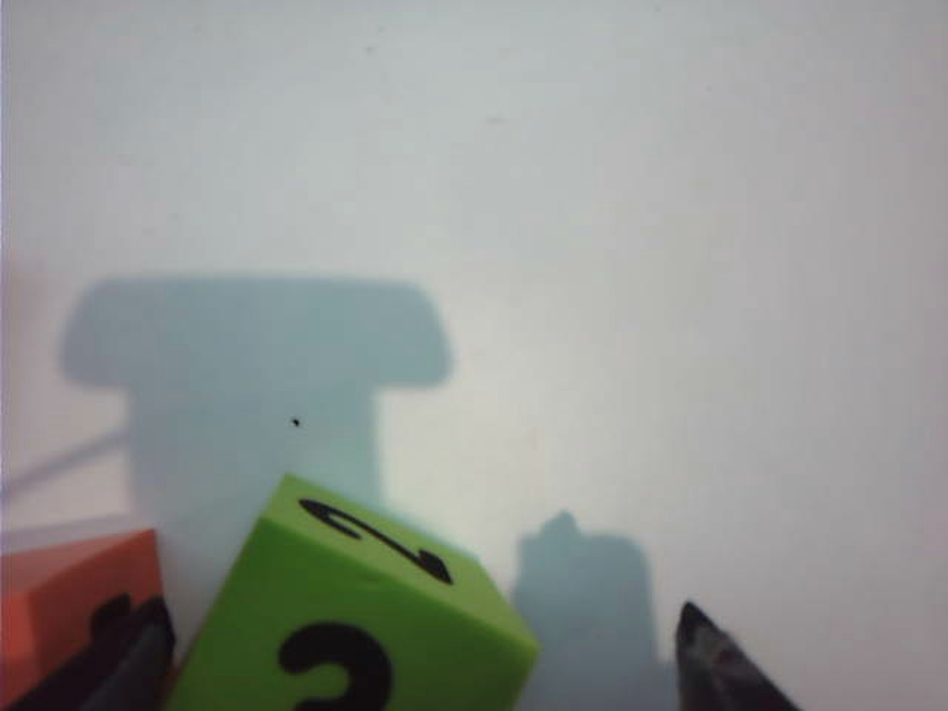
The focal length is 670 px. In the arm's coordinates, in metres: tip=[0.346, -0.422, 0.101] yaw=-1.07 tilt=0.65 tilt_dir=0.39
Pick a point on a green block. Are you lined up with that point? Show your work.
Green block: pixel (356, 622)
Where the gripper would land if lowered straight down: (421, 616)
Error right in the image ≈ -0.009 m
Error up in the image ≈ -0.002 m
Image right, in the arm's axes = (cos(yaw), sin(yaw)) = (cos(-1.07), sin(-1.07)) = (0.480, -0.877)
Image up, in the arm's axes = (-sin(yaw), cos(yaw)) = (0.877, 0.480)
Move = error right × image right + error up × image up = -0.009 × (0.480, -0.877) + (-0.002) × (0.877, 0.480) = (-0.006, 0.007) m
Goal = tip + move = (0.346, -0.422) + (-0.006, 0.007) = (0.340, -0.415) m
Distance to move = √((-0.006)² + 0.007²) = 0.009 m
Lined up (within 0.02 m)? 0.009 < 0.02, so yes
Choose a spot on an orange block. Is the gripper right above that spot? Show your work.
Orange block: pixel (74, 593)
Where the gripper would land if lowered straight down: (421, 616)
Error right in the image ≈ -0.056 m
Error up in the image ≈ -0.001 m
Image right, in the arm's axes = (cos(yaw), sin(yaw)) = (cos(-1.07), sin(-1.07)) = (0.480, -0.877)
Image up, in the arm's axes = (-sin(yaw), cos(yaw)) = (0.877, 0.480)
Move = error right × image right + error up × image up = -0.056 × (0.480, -0.877) + (-0.001) × (0.877, 0.480) = (-0.028, 0.049) m
Goal = tip + move = (0.346, -0.422) + (-0.028, 0.049) = (0.318, -0.373) m
Distance to move = √((-0.028)² + 0.049²) = 0.056 m
Lined up (within 0.02 m)? 0.056 ≥ 0.02, so no
